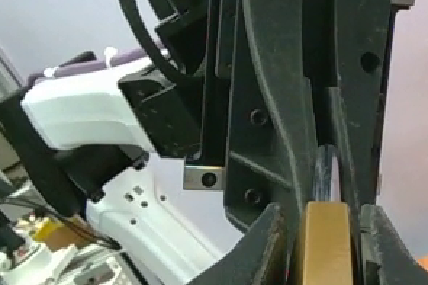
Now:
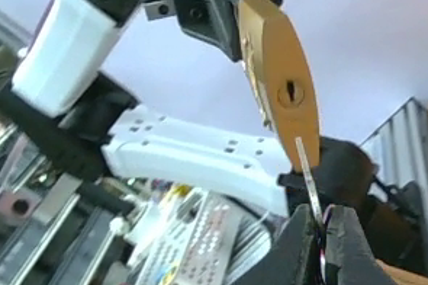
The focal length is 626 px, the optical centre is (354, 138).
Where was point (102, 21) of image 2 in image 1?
[136, 136]
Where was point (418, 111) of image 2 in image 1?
hidden
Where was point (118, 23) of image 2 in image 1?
[152, 145]
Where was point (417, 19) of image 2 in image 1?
[403, 184]
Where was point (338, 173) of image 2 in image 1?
out of view
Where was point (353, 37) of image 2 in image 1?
hidden
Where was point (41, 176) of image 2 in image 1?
out of view
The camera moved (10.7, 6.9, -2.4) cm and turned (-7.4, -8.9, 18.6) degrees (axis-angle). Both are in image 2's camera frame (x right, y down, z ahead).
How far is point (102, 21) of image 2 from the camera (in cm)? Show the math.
Same point in image 1: (136, 136)
Lens distortion: small
Without the rotation = (136, 136) rotated by (7.4, 8.9, -18.6) degrees = (236, 110)
Parallax in x = 236 - 102 = 134 px
Pixels from centre = 236 - 354 = -118 px
Depth = (focal length · move right - pixels from centre · move ahead) / parallax = (626 · 10.7 - (-118) · (-2.4)) / 134 = (6698.2 - 283.2) / 134 = 6415 / 134 = 47.9 cm
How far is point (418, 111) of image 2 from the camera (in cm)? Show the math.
Same point in image 1: hidden, so can't triangulate
Estimated depth ≈ 87.7 cm
